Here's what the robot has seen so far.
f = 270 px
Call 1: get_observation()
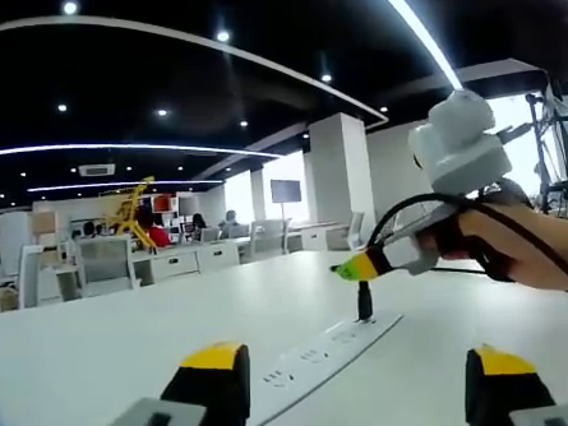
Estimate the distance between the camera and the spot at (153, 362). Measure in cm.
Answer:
Around 23 cm.
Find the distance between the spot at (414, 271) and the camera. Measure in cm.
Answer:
Roughly 21 cm from the viewpoint.
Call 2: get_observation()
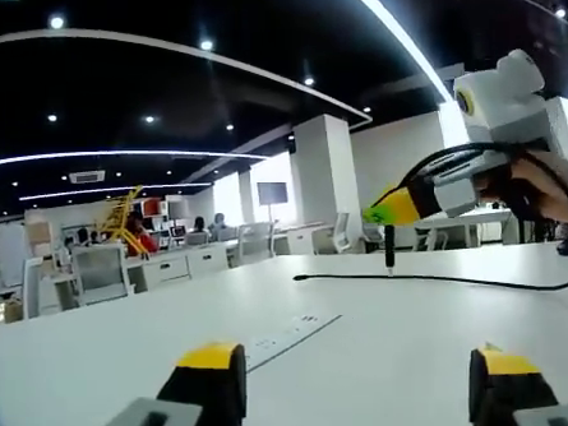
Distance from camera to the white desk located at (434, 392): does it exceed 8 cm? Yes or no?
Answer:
yes
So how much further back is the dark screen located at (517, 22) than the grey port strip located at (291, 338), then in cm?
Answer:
The dark screen located at (517, 22) is farther by 12 cm.
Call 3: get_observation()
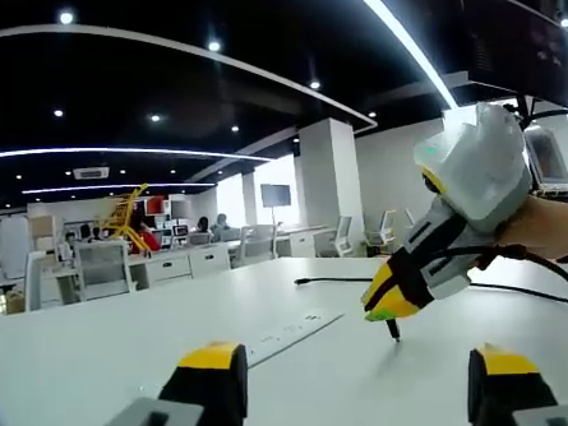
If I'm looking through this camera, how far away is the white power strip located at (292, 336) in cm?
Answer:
Roughly 32 cm from the viewpoint.
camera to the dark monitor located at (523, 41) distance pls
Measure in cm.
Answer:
Estimated at 45 cm.
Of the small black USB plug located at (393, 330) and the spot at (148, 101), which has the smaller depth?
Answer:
The closer one is the small black USB plug located at (393, 330).
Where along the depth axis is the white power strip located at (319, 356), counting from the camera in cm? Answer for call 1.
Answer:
Estimated at 21 cm.
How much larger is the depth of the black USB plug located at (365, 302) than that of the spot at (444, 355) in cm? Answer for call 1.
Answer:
Estimated 10 cm.
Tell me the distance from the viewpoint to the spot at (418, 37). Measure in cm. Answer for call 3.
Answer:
The camera is 234 cm from the spot at (418, 37).
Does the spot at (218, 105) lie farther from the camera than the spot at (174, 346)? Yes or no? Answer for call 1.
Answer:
yes
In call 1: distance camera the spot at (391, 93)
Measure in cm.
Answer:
It's roughly 389 cm from the lens.
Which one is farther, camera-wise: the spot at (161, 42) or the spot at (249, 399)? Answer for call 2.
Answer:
The spot at (161, 42) is deeper.
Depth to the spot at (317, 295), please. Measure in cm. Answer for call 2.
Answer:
49 cm, roughly.
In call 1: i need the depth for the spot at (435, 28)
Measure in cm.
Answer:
It's 214 cm away.
